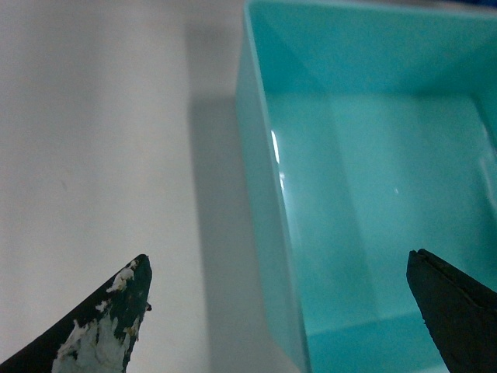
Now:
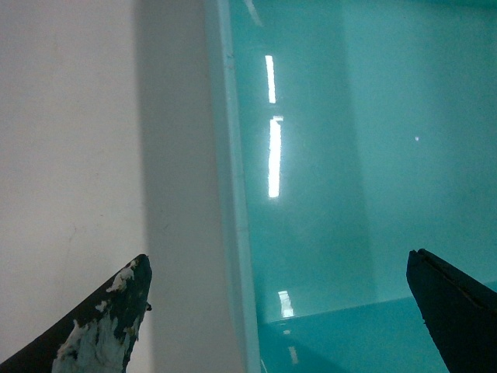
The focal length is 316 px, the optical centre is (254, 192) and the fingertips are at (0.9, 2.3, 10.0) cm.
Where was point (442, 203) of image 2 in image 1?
[420, 238]
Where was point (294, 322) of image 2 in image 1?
[316, 336]
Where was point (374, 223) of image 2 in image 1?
[370, 255]
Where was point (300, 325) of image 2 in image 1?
[318, 340]
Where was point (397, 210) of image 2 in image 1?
[387, 245]
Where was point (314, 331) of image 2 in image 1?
[330, 344]
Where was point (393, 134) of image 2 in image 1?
[377, 187]
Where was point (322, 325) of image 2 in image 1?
[337, 339]
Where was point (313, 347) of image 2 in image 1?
[330, 356]
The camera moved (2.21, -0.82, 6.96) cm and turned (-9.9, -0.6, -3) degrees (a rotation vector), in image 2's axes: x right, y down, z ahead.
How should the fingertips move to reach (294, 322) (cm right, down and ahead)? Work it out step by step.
Match in image 1: (316, 336)
Lens distortion: small
With the camera's turn undone = (316, 336) rotated by (9.9, 0.6, 3) degrees = (310, 277)
Parallax in y = 277 - 322 = -45 px
Pixels from centre = 277 - 192 = 85 px
Depth = (focal length * move down - pixels from centre * move ahead) / parallax = (316 * (-0.82) - 85 * 6.96) / (-45) = (-259.12 - 591.6) / (-45) = -850.72 / (-45) = 18.9 cm
Right of the camera = (x - centre x) * depth / focal length = (294 - 254) * 18.9 / 316 = 2.4 cm
Down from the camera = (y - centre y) * depth / focal length = (322 - 192) * 18.9 / 316 = 7.8 cm
From the fingertips = (right, down, depth) - fingertips = (2.4, 7.8, 18.9) - (0.9, 2.3, 10.0) = (1.5, 5.5, 8.9) cm
Would the fingertips close on that exact spot? no
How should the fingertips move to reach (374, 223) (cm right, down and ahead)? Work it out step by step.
Match in image 1: (370, 255)
Lens distortion: small
With the camera's turn undone = (370, 255) rotated by (9.9, 0.6, 3) degrees = (369, 206)
Parallax in y = 206 - 223 = -17 px
Pixels from centre = 206 - 192 = 14 px
Depth = (focal length * move down - pixels from centre * move ahead) / parallax = (316 * (-0.82) - 14 * 6.96) / (-17) = (-259.12 - 97.44) / (-17) = -356.56 / (-17) = 21.0 cm
Right of the camera = (x - centre x) * depth / focal length = (374 - 254) * 21.0 / 316 = 8.0 cm
Down from the camera = (y - centre y) * depth / focal length = (223 - 192) * 21.0 / 316 = 2.1 cm
From the fingertips = (right, down, depth) - fingertips = (8.0, 2.1, 21.0) - (0.9, 2.3, 10.0) = (7.1, -0.2, 11.0) cm
Would the fingertips close on that exact spot? no
